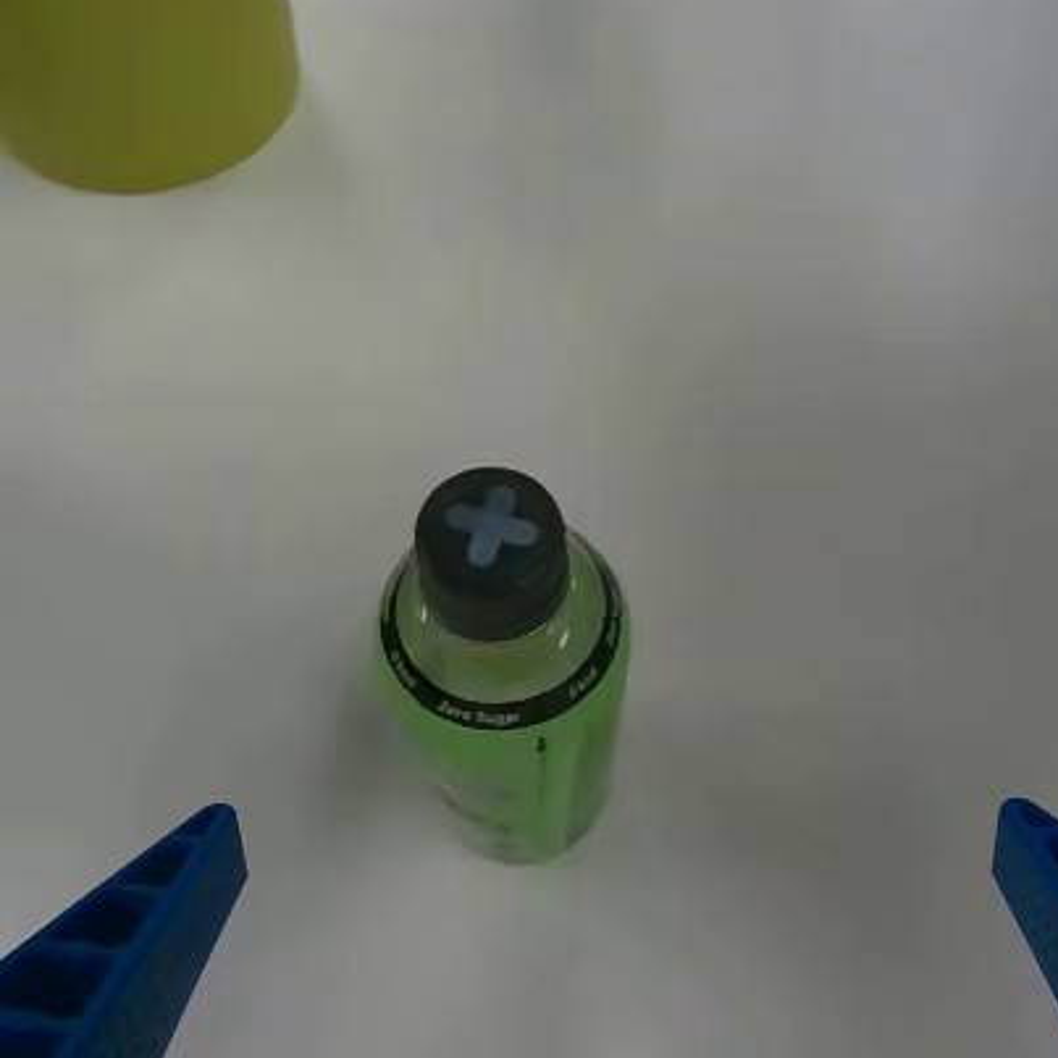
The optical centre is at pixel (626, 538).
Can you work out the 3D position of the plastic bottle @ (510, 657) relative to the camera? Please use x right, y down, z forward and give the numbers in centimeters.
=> (-2.5, 2.6, 22.1)
